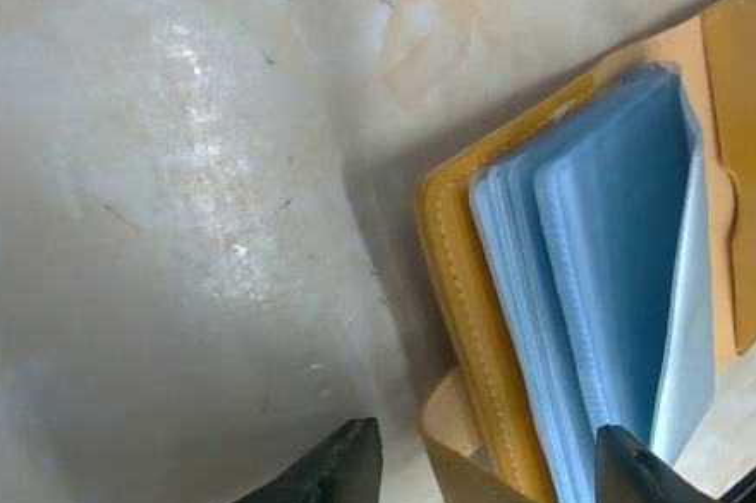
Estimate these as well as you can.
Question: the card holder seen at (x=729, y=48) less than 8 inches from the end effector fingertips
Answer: yes

